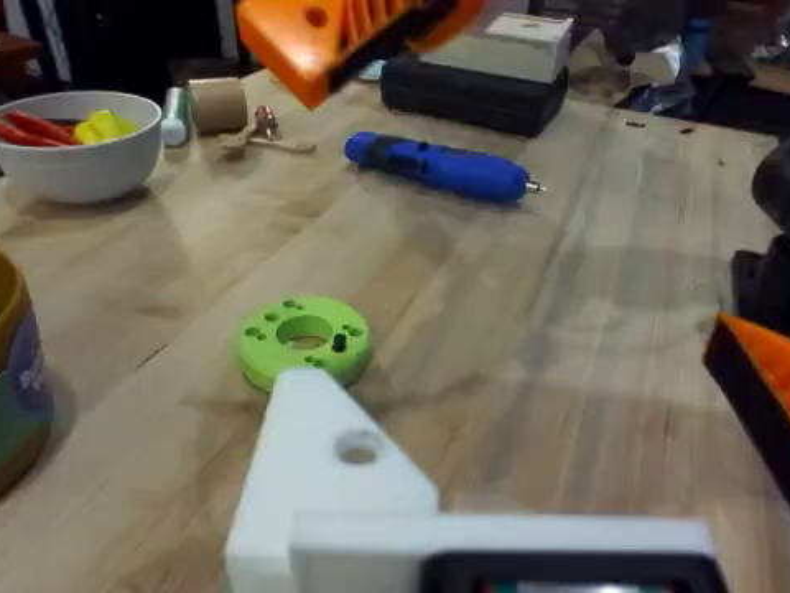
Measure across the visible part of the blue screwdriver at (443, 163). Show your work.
Real size ≈ 4.4 cm
Edge pixels: (437, 189), (447, 147)
Apparent size = √((447 - 437)² + (189 - 147)²) = 43 px
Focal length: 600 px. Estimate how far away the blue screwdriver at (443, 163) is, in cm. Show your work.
Depth = focal length × real size / apparent size = 600 × 4.4 / 43 = 61.4 cm
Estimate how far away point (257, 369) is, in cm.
37.7
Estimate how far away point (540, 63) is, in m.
0.782
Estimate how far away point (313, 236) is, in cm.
54.8
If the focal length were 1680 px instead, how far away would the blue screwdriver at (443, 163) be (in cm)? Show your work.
Depth = focal length × real size / apparent size = 1680 × 4.4 / 43 = 171.9 cm
